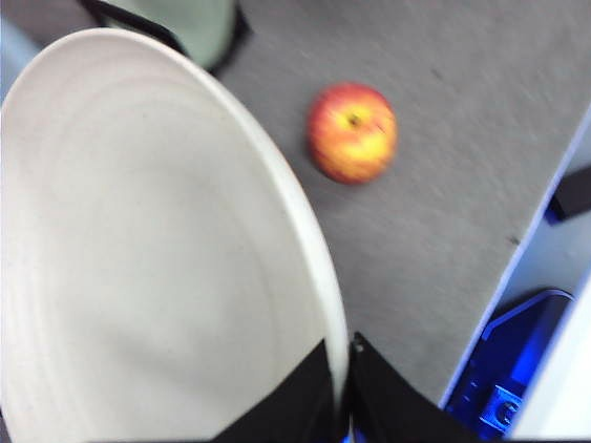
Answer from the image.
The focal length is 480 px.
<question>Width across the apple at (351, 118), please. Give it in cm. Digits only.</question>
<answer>6.6</answer>
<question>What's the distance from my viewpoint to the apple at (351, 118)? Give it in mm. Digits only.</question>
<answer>346</answer>
